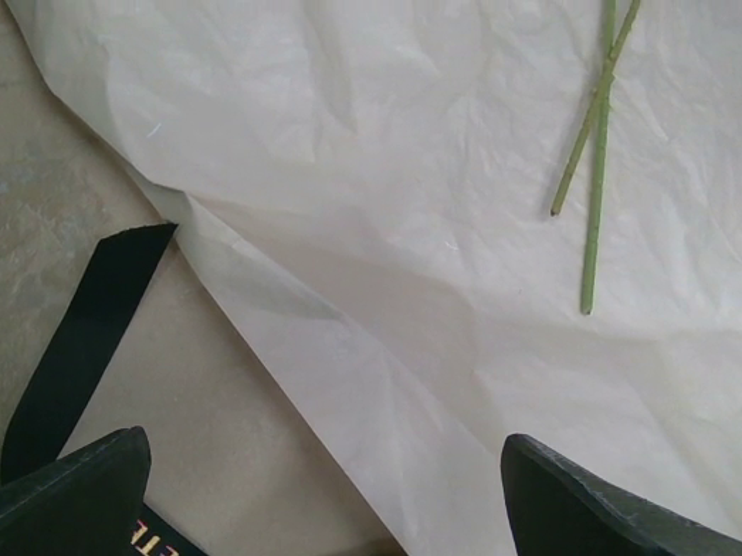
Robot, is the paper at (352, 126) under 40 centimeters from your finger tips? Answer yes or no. Yes
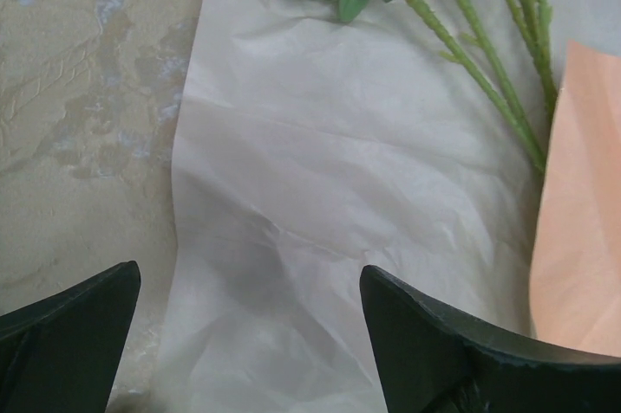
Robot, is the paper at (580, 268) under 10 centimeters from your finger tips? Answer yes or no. No
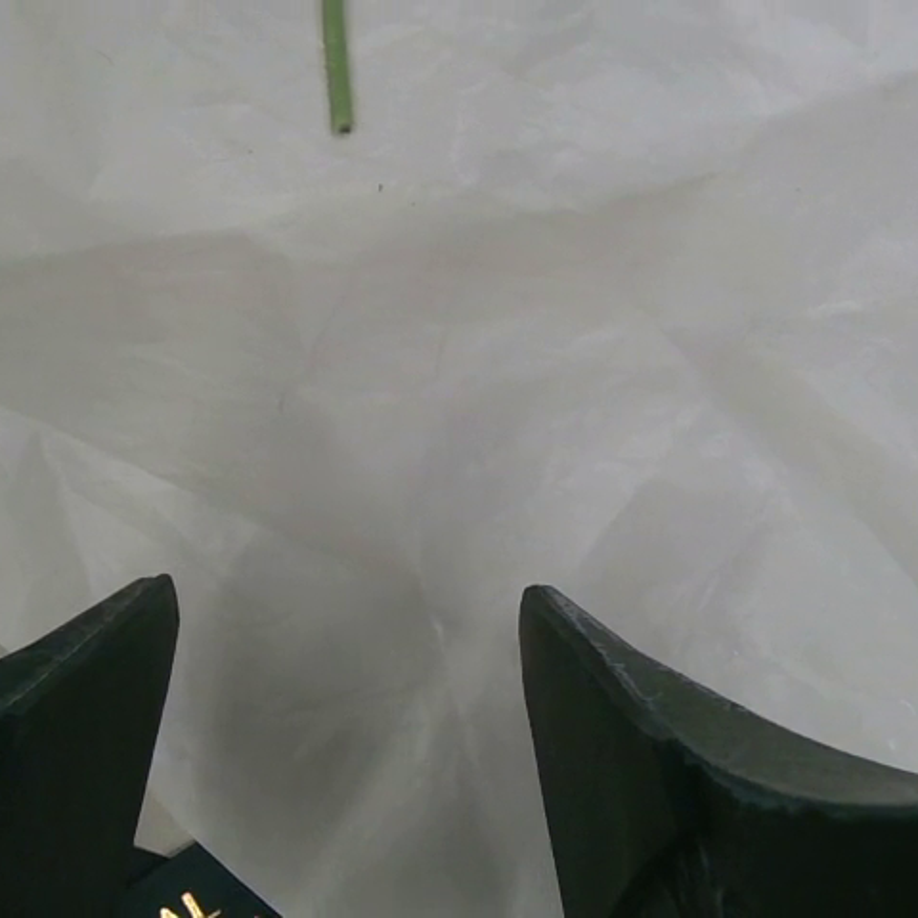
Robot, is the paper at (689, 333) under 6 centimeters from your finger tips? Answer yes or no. No
